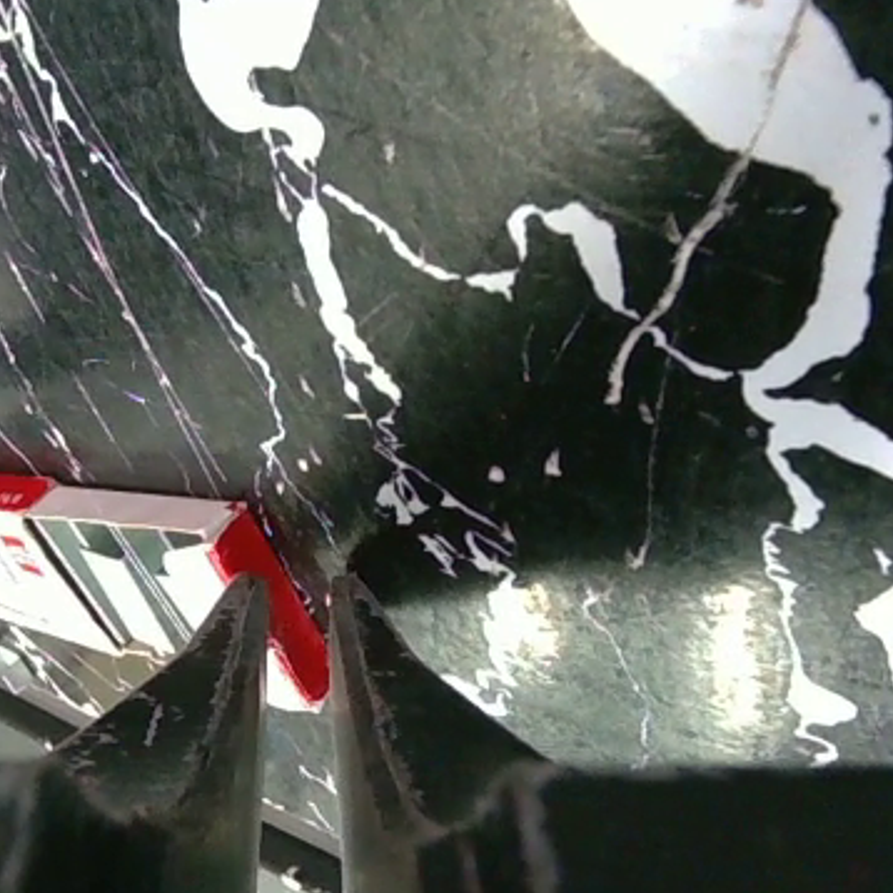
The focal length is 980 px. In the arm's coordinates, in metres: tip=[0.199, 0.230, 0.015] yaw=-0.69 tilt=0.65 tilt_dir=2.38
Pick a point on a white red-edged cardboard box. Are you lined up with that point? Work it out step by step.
White red-edged cardboard box: pixel (113, 572)
Spot straight below the gripper: (324, 575)
Error right in the image ≈ -0.040 m
Error up in the image ≈ -0.020 m
Image right, in the arm's axes = (cos(yaw), sin(yaw)) = (cos(-0.69), sin(-0.69)) = (0.771, -0.637)
Image up, in the arm's axes = (-sin(yaw), cos(yaw)) = (0.637, 0.771)
Move = error right × image right + error up × image up = -0.040 × (0.771, -0.637) + (-0.020) × (0.637, 0.771) = (-0.044, 0.010) m
Target = tip + move = (0.199, 0.230) + (-0.044, 0.010) = (0.155, 0.240) m
Distance to move = √((-0.044)² + 0.010²) = 0.045 m
Lined up (within 0.02 m)? 0.045 ≥ 0.02, so no
